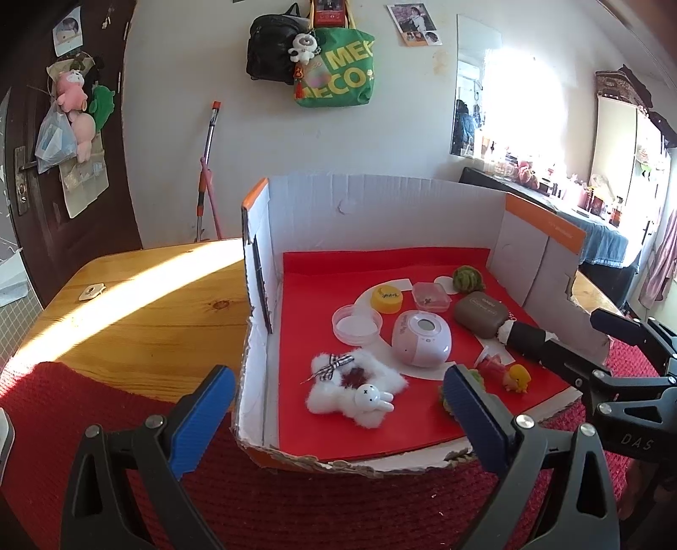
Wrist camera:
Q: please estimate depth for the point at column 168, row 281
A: The point at column 168, row 281 sits 11.2 inches from the camera.
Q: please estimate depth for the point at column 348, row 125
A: The point at column 348, row 125 sits 40.7 inches from the camera.
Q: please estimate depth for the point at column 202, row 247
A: The point at column 202, row 247 sits 14.3 inches from the camera.
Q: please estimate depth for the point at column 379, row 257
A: The point at column 379, row 257 sits 11.3 inches from the camera.
